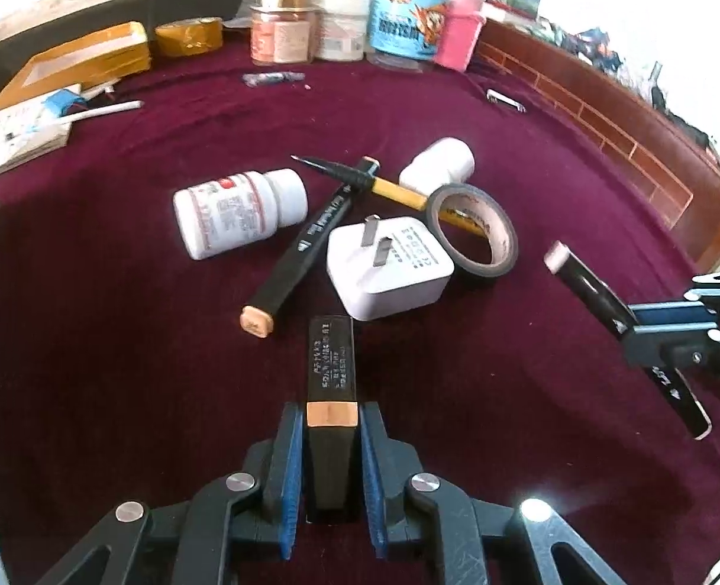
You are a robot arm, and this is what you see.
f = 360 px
From the lens, pixel <170, 446> is about 4.4 in away.
From the lens, pixel <299, 428> is about 4.1 in away.
From the lens, pixel <536, 105> is about 16.6 in away.
From the lens, pixel <205, 62> is about 15.1 in away.
From the lens, pixel <163, 338> is about 5.4 in away.
From the lens, pixel <606, 116> is about 29.2 in away.
Pixel <219, 455> appears at a camera distance of 4.5 in.
The direct distance between pixel <606, 116> and pixel <163, 338> works out to 43.3 in.
